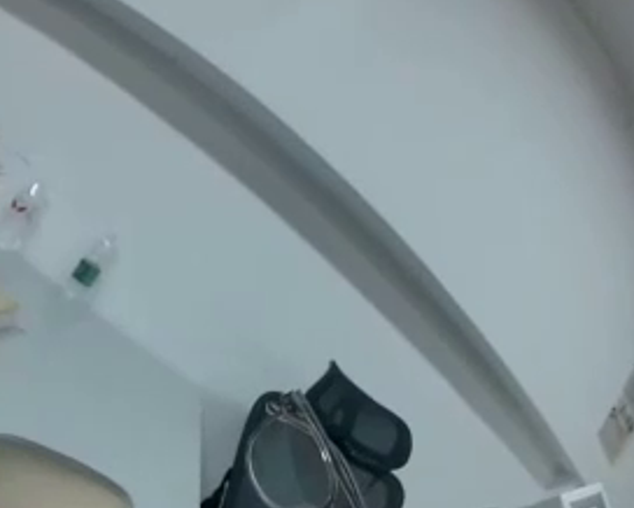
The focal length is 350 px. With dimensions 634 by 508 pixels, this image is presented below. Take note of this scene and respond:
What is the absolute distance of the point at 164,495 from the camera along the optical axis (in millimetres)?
365

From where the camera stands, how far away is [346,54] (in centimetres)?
103.6

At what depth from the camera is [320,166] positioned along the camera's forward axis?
1.017m

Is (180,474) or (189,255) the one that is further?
(189,255)

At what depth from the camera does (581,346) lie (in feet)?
4.274

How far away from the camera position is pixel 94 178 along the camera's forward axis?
910 mm

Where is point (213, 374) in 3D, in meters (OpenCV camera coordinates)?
(-0.306, 0.347, 0.964)

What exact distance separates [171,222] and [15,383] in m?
0.674

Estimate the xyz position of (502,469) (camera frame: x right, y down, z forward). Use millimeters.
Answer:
(881, 908, 1319)

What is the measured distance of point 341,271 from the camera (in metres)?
1.131

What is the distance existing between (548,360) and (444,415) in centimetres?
47.1

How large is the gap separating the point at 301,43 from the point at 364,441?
1.094m

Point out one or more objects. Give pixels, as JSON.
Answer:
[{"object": "glasses", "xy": [301, 464]}]

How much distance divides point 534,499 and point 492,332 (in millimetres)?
1142

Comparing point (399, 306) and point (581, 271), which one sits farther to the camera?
point (581, 271)

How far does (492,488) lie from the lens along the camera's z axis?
130.0cm

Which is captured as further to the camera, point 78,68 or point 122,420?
point 78,68

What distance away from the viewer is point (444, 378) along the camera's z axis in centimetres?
123.1
